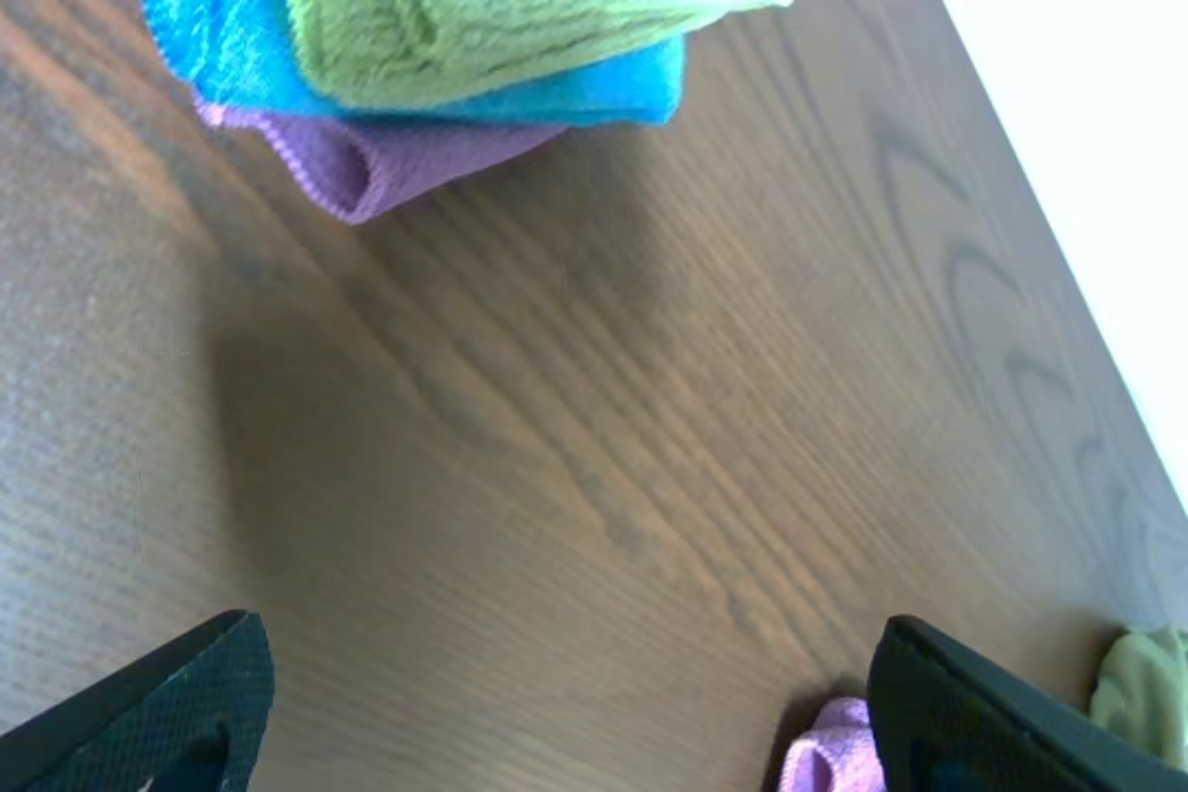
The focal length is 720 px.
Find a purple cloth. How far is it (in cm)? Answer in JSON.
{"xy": [366, 163], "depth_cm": 18.6}
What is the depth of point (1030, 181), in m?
0.46
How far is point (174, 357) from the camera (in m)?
0.18
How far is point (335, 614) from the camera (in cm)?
21.3
